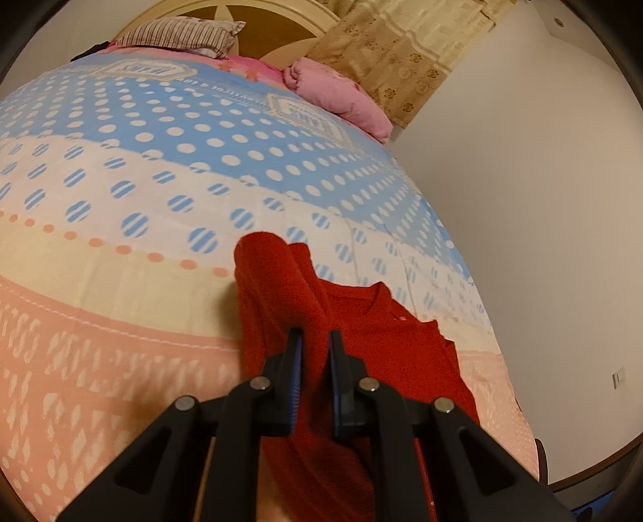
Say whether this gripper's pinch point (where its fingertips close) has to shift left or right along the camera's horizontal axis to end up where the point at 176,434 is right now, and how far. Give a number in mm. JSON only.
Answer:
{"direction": "left", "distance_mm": 37}

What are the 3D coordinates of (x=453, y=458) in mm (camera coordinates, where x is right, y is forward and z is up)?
(35, 41, -47)

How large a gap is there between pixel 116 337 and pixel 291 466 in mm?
151

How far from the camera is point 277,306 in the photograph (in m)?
0.117

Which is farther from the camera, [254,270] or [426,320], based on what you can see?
[426,320]

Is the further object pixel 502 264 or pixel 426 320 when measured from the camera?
pixel 502 264

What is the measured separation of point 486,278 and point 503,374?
0.999 m

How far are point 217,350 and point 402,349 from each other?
0.215 metres

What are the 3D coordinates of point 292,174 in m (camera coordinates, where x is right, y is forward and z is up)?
(-0.036, 0.400, 0.172)

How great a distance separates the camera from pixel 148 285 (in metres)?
0.171

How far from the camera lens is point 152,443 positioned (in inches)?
1.73

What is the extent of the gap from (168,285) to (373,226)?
35.8 cm

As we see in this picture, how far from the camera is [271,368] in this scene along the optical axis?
3.31 inches

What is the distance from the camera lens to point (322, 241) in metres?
0.328

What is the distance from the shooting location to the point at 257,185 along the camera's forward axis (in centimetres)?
32.4

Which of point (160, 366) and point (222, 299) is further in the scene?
point (222, 299)

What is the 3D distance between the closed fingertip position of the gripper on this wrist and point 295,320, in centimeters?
2.6

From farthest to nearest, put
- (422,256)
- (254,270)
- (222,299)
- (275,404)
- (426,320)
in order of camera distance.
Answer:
(422,256), (426,320), (222,299), (254,270), (275,404)

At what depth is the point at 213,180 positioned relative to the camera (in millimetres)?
282

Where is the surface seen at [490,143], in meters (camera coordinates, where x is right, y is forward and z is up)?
(1.202, 1.170, 0.887)

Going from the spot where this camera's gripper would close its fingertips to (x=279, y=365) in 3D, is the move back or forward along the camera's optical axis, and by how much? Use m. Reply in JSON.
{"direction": "back", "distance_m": 0.045}

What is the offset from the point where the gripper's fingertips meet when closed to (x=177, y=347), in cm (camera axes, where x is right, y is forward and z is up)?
(-10.4, 3.1, -2.2)

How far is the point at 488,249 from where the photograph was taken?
49.21 inches

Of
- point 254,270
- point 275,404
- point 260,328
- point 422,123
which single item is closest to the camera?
point 275,404

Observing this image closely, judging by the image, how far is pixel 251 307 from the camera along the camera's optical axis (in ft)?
0.526

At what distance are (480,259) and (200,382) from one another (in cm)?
161.5

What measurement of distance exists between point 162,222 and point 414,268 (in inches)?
15.78
